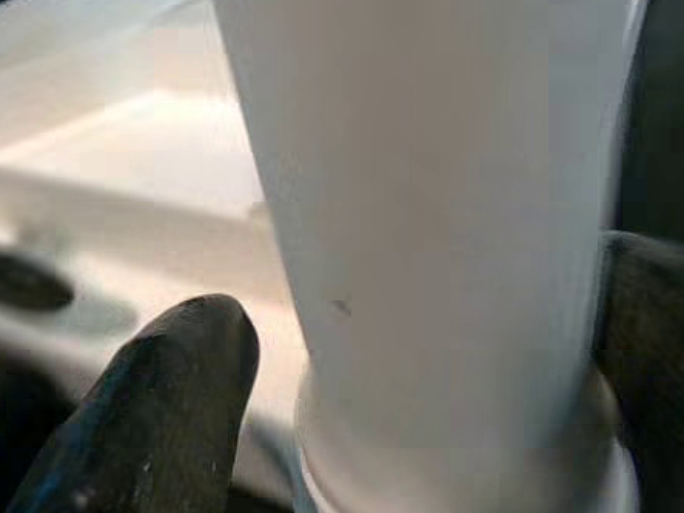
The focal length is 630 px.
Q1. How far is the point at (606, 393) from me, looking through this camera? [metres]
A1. Roughly 0.079 metres

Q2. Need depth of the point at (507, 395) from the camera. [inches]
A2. Roughly 2.7 inches

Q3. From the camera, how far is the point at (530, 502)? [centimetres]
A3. Roughly 7.7 centimetres

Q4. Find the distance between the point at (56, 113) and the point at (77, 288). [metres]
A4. Roughly 0.146 metres

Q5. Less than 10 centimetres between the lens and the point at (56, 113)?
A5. No

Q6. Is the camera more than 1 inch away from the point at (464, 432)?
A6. Yes

